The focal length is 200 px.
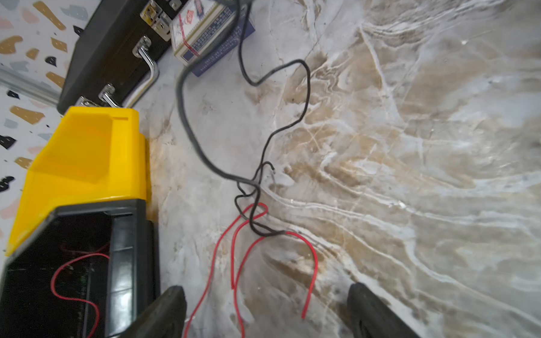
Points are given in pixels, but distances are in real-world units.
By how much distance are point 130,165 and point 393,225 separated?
0.813 ft

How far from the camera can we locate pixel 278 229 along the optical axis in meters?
0.142

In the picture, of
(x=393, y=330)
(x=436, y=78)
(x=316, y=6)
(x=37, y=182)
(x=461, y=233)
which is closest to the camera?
(x=393, y=330)

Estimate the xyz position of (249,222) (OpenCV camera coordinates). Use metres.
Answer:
(-0.017, 0.039, 0.156)

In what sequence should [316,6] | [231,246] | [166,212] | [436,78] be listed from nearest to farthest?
[436,78] → [231,246] → [316,6] → [166,212]

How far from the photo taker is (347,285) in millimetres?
111

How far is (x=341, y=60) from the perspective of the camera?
158 millimetres

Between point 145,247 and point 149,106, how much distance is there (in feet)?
0.690

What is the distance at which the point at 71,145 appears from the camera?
0.249 metres

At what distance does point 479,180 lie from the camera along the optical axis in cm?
9.9

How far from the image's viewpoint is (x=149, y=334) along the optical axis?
0.207 feet

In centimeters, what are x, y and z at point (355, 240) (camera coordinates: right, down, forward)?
(4.9, 3.9, 11.7)

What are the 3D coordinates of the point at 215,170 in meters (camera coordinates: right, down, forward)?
(-0.052, 0.002, 0.190)

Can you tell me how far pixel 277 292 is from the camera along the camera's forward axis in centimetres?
12.9

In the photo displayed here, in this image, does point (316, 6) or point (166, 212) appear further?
point (166, 212)

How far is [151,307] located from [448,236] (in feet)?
0.442

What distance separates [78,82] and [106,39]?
0.085m

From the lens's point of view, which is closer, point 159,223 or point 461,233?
point 461,233

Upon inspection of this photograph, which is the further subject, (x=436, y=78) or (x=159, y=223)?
(x=159, y=223)

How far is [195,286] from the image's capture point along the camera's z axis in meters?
0.163

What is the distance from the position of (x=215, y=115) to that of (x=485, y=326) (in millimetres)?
231

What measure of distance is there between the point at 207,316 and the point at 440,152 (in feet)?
0.602

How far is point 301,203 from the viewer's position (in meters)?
0.140
